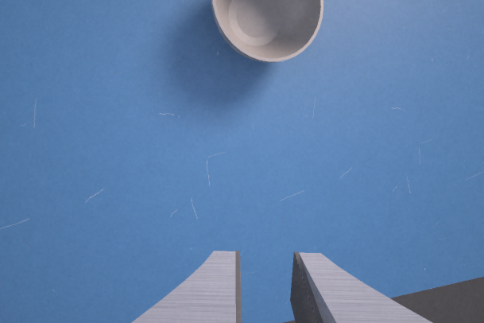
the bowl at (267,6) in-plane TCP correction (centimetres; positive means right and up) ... (2.4, 13.0)
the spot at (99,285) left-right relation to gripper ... left
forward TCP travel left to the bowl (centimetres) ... 25.8
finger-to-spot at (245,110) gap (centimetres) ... 23.7
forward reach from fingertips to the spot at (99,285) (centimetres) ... 16.4
